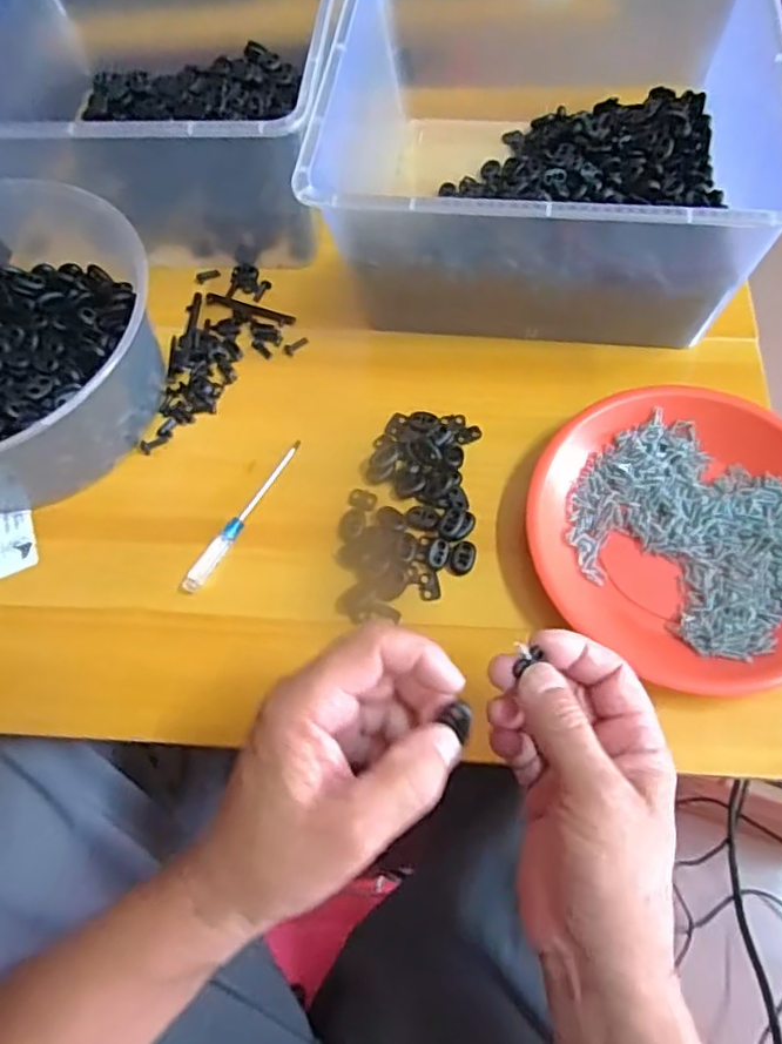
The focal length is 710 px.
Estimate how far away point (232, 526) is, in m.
0.460
